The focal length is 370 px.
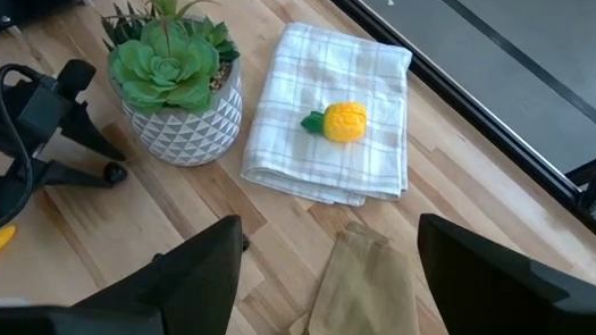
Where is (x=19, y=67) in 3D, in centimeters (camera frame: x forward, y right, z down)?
(34.5, -26.2, -9.4)

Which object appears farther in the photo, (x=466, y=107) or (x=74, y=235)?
(x=466, y=107)

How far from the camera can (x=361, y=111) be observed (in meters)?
0.45

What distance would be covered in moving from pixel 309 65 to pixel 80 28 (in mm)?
337

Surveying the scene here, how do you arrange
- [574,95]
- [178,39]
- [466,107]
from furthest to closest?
[574,95]
[466,107]
[178,39]

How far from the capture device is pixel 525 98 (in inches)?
67.08

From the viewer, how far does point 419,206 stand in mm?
473

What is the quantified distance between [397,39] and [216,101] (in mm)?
340

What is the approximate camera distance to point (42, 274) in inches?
15.48

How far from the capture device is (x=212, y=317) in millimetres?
81

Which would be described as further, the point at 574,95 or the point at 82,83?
the point at 574,95

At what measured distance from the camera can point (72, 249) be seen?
407 mm

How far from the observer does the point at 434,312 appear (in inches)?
16.53

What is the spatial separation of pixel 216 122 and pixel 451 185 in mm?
316

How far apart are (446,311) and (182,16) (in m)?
0.37

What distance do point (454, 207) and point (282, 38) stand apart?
0.33m

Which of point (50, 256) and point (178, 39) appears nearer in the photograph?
point (178, 39)

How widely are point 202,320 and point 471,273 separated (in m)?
0.06

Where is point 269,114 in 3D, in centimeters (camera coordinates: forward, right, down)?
(47.8, -3.6, -6.9)

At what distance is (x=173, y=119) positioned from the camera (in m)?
0.35

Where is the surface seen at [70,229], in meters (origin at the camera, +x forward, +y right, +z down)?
(0.415, -0.256, 0.070)

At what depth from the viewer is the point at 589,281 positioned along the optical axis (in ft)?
1.50

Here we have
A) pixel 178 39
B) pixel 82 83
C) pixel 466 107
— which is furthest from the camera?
pixel 466 107
